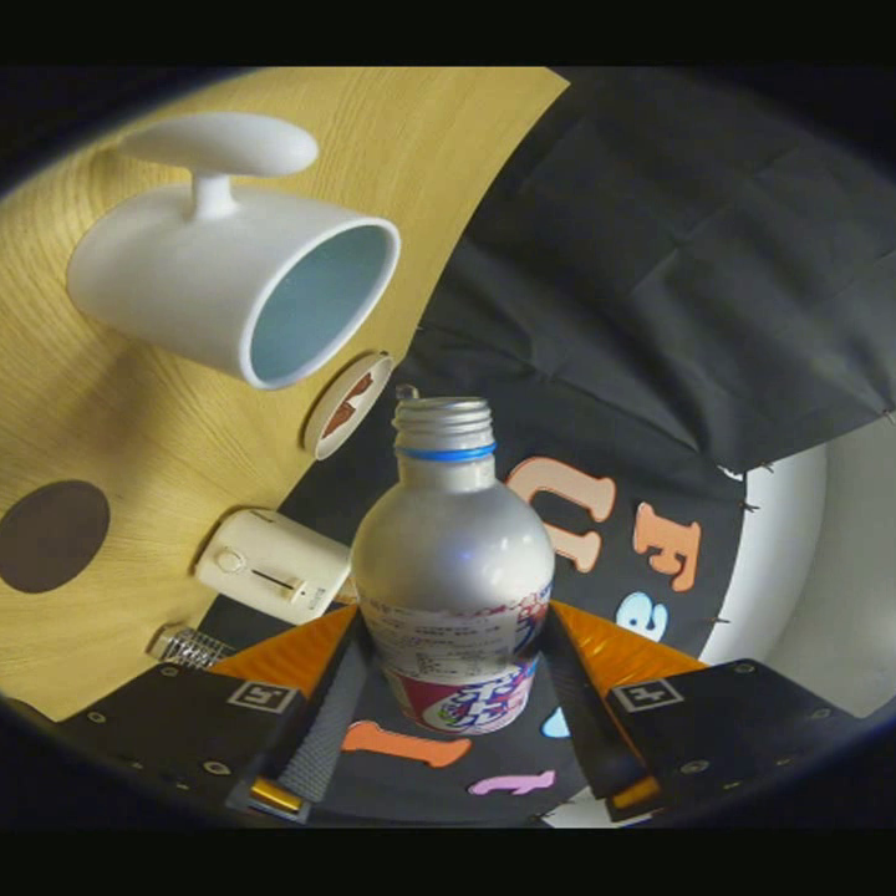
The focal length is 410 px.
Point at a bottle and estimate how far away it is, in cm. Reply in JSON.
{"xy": [454, 559], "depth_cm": 10.2}
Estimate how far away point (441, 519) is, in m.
0.106
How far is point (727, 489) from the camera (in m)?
1.050
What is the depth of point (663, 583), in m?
0.935
